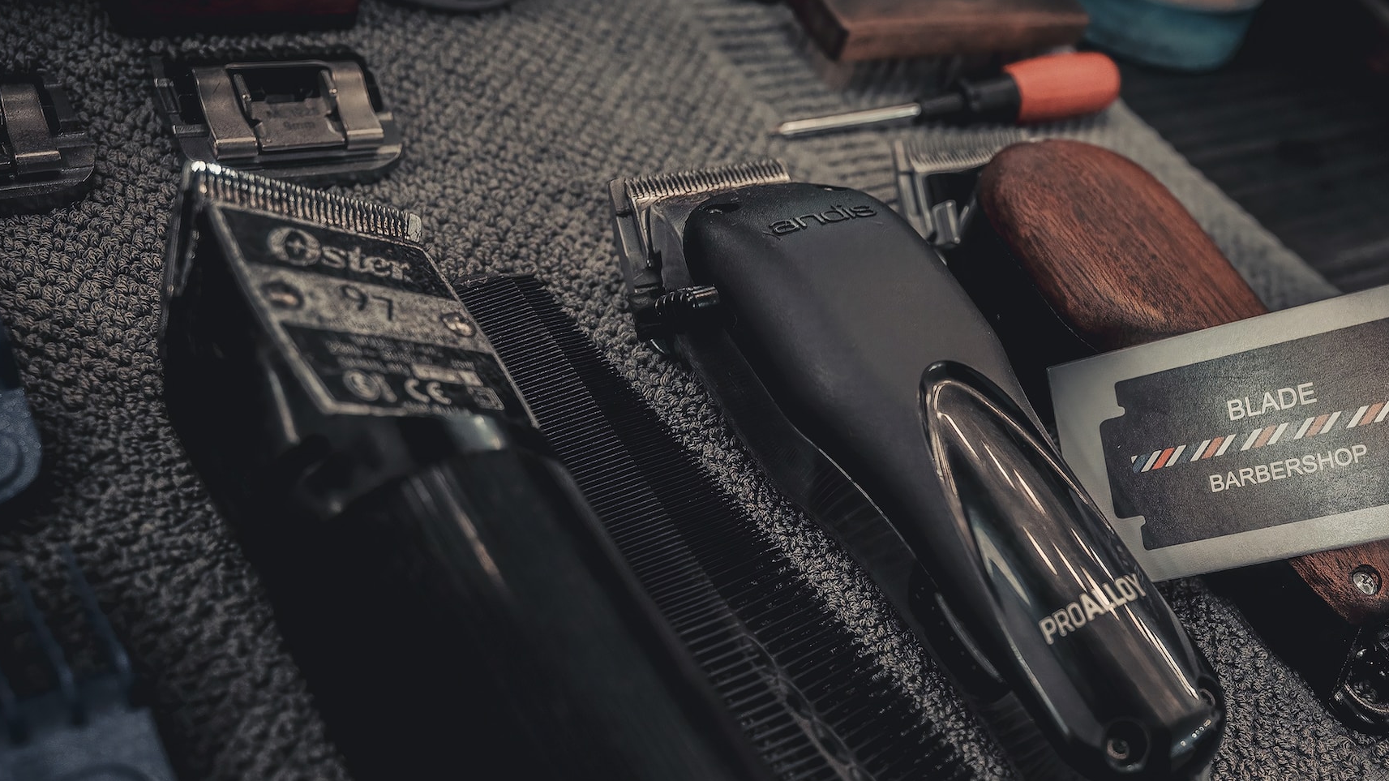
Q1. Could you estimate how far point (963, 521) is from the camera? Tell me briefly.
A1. The depth of point (963, 521) is 0.215 meters.

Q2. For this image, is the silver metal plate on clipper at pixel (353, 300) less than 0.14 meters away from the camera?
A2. no

